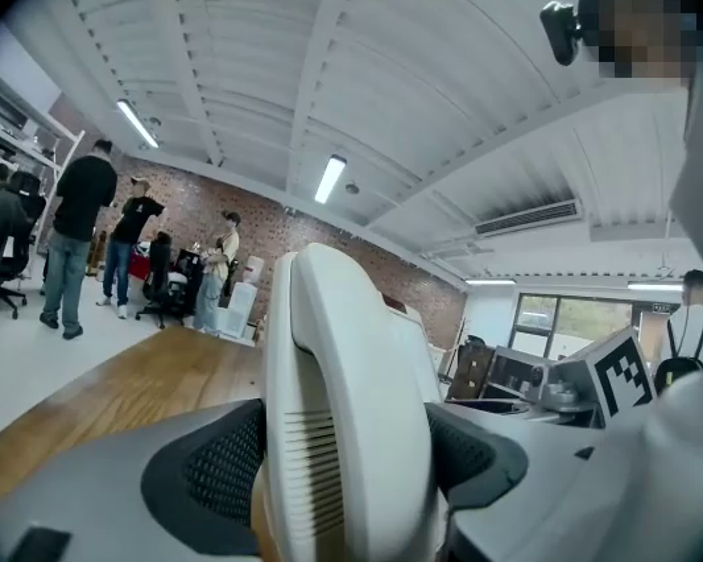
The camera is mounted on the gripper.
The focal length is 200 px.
how far point (433, 240) from point (220, 281)
Answer in metres.
Around 3.61 meters
how far point (435, 193) from point (512, 256)
Answer in metres.
Around 2.04 meters
how far point (220, 384) from point (219, 260)
Answer in metres.
Around 2.24 meters
Give me the range from the camera to point (516, 342). Answer in metres.
Around 3.52 meters
the depth at point (219, 260)? Answer in metres.
Around 2.14 meters
I want to know how far point (512, 256) is from the camera. Answer in metres.
Around 3.11 meters
For point (220, 384) and point (220, 281), whose distance to the camera is larger?
Point (220, 281)
